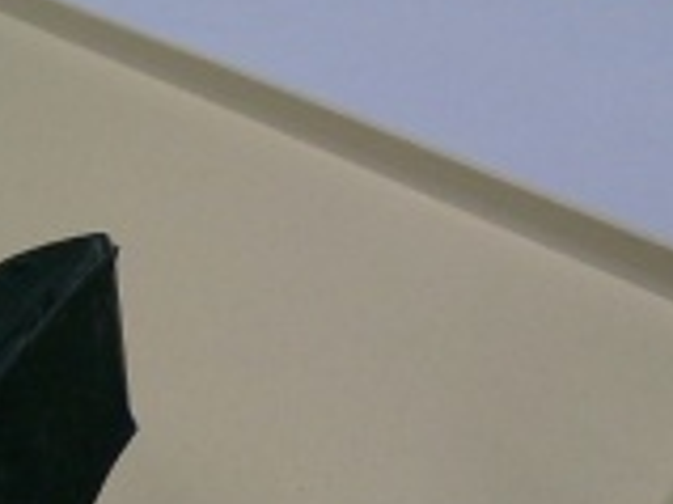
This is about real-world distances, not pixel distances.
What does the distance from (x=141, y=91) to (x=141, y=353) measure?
5.38 inches

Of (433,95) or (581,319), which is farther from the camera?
(433,95)

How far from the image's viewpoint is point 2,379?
0.238ft

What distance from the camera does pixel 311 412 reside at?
8.72 inches

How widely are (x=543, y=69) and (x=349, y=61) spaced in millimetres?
78

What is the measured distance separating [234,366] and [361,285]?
4.4 cm

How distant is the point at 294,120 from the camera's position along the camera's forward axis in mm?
314

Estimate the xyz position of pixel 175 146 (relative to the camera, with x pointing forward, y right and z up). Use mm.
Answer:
(314, -54, 36)

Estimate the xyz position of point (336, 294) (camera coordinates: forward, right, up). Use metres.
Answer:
(0.255, 0.000, -0.012)

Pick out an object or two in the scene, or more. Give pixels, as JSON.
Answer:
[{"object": "tray", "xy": [133, 298]}]

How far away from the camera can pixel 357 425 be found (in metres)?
0.218

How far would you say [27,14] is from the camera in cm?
38.6

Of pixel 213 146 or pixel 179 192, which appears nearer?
pixel 179 192

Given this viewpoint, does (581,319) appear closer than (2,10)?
Yes

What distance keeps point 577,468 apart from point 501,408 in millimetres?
23

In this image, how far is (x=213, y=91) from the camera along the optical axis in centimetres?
33.3

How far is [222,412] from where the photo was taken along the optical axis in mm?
222

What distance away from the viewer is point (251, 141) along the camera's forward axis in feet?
1.033
